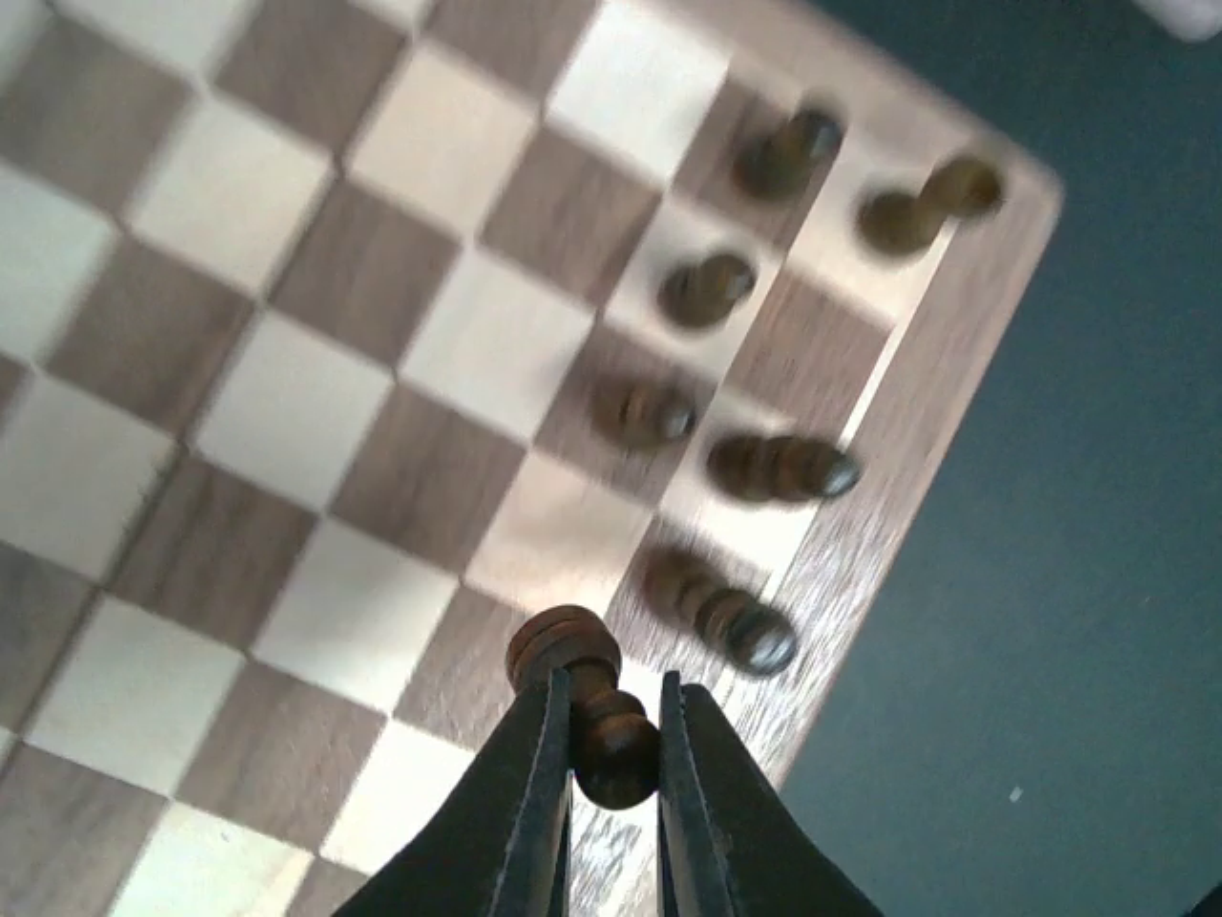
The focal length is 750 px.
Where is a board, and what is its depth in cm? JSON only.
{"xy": [333, 249], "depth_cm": 14.5}
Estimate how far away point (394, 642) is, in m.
0.149
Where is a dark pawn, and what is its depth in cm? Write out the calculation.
Pixel: (745, 629)
Edges: (703, 639), (737, 589)
Size in the image = sqrt((737 - 703)**2 + (639 - 589)**2) = 60 px
Real size ~ 1.0 cm
Distance = focal length * real size / size in the image = 750 * 1.0 / 60 = 12.5 cm
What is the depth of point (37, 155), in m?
0.136
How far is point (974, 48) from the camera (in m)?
0.197
